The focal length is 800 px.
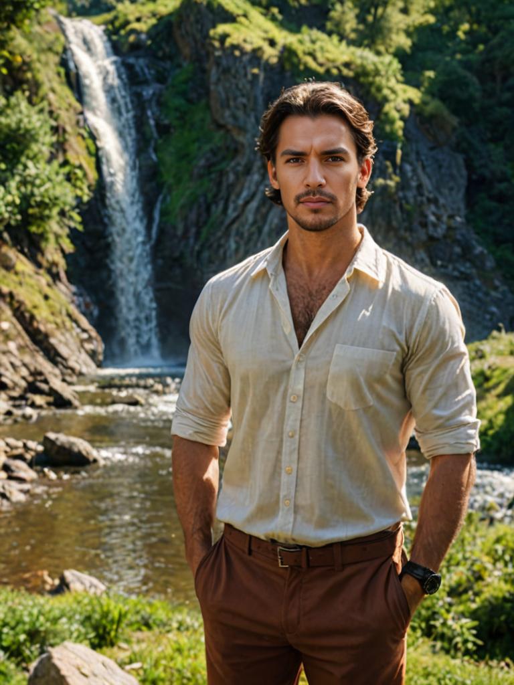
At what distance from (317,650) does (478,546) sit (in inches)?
232

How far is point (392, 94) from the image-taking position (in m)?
34.8

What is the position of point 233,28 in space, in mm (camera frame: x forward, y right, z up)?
(35000, -1045, 13817)

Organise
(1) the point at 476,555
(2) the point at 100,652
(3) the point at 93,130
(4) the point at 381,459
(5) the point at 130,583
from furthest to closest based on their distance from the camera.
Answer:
(3) the point at 93,130, (5) the point at 130,583, (1) the point at 476,555, (2) the point at 100,652, (4) the point at 381,459

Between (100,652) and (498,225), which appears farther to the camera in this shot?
(498,225)

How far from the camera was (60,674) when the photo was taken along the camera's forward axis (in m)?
4.05

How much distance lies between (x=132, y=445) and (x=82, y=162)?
738 inches

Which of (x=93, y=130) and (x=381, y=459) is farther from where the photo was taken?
(x=93, y=130)

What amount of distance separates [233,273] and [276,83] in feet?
108

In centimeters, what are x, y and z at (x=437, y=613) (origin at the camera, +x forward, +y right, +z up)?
(675, 153, -230)

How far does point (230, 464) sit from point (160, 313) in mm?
30689

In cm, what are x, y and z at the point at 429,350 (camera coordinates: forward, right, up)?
(258, 56, -2)

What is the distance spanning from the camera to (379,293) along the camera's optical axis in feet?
8.80

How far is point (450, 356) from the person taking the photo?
2.58 meters

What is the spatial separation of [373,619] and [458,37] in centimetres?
4943

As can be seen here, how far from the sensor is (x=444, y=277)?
35.1 m

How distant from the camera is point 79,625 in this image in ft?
19.2

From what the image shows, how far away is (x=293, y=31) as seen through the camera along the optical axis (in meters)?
41.8

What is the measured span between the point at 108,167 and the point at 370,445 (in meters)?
32.4

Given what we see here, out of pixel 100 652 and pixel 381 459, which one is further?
pixel 100 652

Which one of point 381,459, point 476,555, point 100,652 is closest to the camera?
point 381,459

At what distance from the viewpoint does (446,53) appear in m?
43.4

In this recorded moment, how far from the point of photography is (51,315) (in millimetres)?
25031
